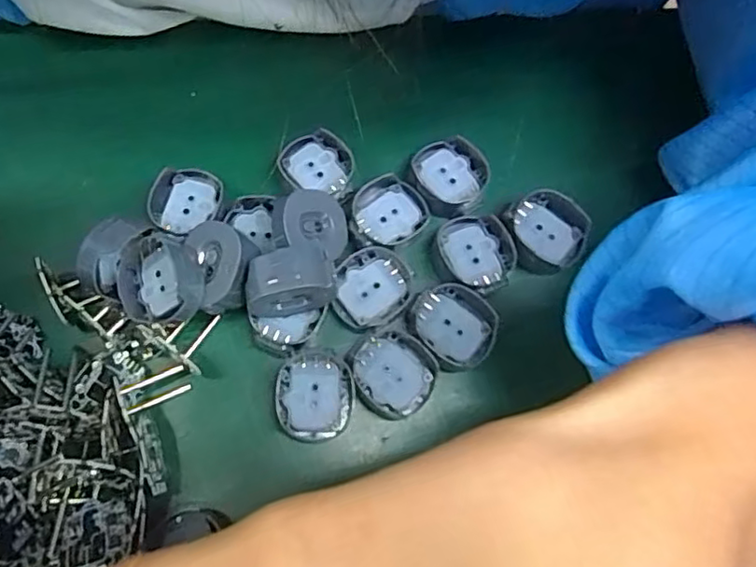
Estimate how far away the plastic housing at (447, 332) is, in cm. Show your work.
Opposite edges: (407, 325), (498, 325)
True size ~ 3.0 cm
Size in pixels = 498 - 407 = 91 px
Focal length ~ 610 px
Distance = focal length * true size / size in pixels = 610 * 3.0 / 91 = 20.1 cm
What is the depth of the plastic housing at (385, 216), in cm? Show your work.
Opposite edges: (350, 214), (430, 214)
True size ~ 2.8 cm
Size in pixels = 430 - 350 = 80 px
Distance = focal length * true size / size in pixels = 610 * 2.8 / 80 = 21.4 cm
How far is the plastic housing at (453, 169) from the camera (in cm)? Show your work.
Opposite edges: (410, 173), (488, 173)
True size ~ 2.9 cm
Size in pixels = 488 - 410 = 78 px
Distance = focal length * true size / size in pixels = 610 * 2.9 / 78 = 22.7 cm
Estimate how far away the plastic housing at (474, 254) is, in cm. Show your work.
Opposite edges: (434, 254), (516, 254)
True size ~ 2.9 cm
Size in pixels = 516 - 434 = 82 px
Distance = focal length * true size / size in pixels = 610 * 2.9 / 82 = 21.6 cm
